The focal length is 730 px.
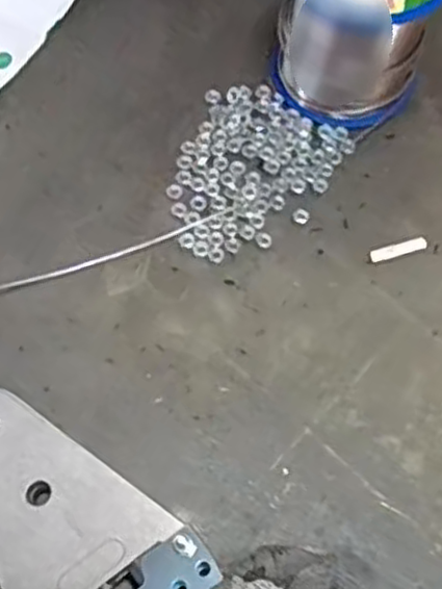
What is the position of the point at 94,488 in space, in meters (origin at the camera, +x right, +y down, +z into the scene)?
(-0.046, 0.070, 0.254)

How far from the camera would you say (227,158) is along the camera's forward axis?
1.109 ft

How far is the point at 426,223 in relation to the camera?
32.8 cm

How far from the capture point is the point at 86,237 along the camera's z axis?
0.32 meters

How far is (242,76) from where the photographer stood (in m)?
0.36

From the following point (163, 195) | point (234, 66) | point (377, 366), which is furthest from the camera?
point (234, 66)

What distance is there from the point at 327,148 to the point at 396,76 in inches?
1.67

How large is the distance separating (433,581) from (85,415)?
147 mm

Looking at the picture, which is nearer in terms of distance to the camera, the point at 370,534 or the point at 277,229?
the point at 370,534

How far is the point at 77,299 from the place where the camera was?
12.15 inches

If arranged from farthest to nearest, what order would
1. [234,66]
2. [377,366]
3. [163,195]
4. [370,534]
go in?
[234,66]
[163,195]
[377,366]
[370,534]

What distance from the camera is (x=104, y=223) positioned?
12.76 inches

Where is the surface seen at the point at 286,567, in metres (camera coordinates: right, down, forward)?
(0.018, 0.075, 0.196)

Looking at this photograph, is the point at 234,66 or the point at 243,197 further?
the point at 234,66

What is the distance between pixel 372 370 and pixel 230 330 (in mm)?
60

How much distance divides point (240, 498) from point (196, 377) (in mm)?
52

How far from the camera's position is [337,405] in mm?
292

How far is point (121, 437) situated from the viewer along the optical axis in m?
0.28

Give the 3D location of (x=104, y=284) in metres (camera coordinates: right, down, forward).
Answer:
(-0.050, -0.004, 0.311)

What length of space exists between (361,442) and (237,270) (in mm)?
89

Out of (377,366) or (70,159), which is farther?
(70,159)

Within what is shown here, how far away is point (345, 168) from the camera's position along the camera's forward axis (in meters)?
0.34

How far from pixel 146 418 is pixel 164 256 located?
0.07 meters
